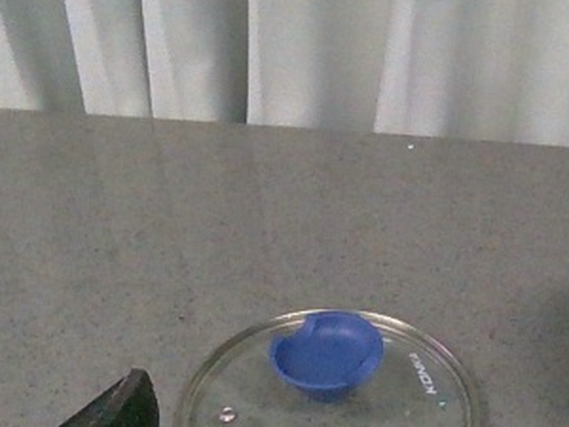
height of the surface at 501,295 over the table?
about 0.0 centimetres
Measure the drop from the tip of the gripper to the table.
about 23.9 centimetres
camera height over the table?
about 31.1 centimetres
